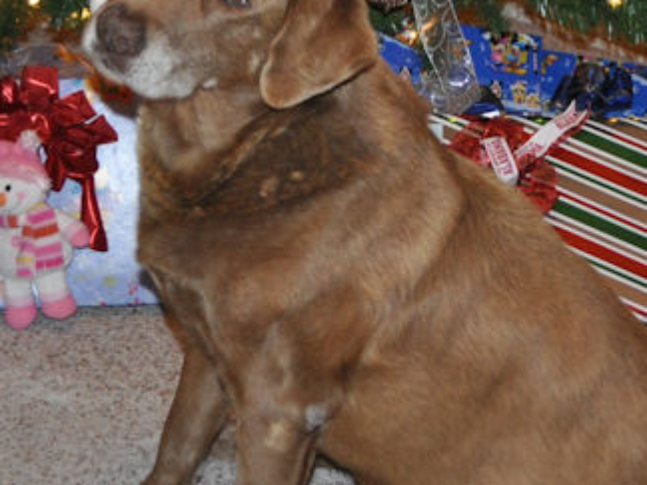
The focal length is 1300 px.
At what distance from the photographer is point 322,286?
66.1 inches

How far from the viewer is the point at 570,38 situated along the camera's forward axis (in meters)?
4.19

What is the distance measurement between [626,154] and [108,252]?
1119 millimetres

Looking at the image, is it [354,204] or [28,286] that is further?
[28,286]

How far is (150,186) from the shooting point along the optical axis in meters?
1.80

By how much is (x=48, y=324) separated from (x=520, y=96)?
1265 millimetres

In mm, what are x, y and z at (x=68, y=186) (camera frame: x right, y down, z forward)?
(-537, -118, 2745)

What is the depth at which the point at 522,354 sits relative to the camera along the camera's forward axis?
1.71 m

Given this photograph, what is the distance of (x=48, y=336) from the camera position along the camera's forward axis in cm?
266

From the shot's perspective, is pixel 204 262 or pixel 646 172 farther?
pixel 646 172

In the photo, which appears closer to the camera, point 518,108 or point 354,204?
point 354,204

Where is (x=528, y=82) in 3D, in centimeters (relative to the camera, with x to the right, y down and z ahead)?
(51, -40, 320)

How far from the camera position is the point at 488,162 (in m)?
2.61

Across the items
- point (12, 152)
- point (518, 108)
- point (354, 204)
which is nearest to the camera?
point (354, 204)

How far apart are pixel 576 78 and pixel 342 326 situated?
1528 millimetres

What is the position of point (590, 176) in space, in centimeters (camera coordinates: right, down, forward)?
(57, -14, 274)

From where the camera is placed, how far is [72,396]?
244cm

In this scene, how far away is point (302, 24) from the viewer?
1615 millimetres

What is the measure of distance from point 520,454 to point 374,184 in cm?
41

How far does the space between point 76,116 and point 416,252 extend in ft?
3.71

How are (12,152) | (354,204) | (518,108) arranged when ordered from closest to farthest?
(354,204) < (12,152) < (518,108)

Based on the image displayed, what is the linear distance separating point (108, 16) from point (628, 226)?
1.43 m

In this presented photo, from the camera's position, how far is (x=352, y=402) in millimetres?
1749
